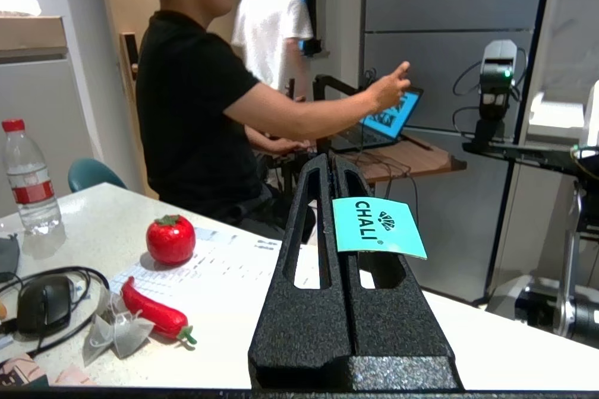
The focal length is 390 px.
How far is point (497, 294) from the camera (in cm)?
146.0
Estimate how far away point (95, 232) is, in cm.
72.0
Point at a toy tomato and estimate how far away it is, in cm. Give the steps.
Position in the image: (170, 236)
Edge pixels: (170, 215), (170, 265)
Apparent size = 265 - 215 = 50 px
Actual size ≈ 7.7 cm
Distance from the camera = focal length · actual size / apparent size = 390 · 7.7 / 50 = 60.1 cm
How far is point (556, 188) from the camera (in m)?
1.471
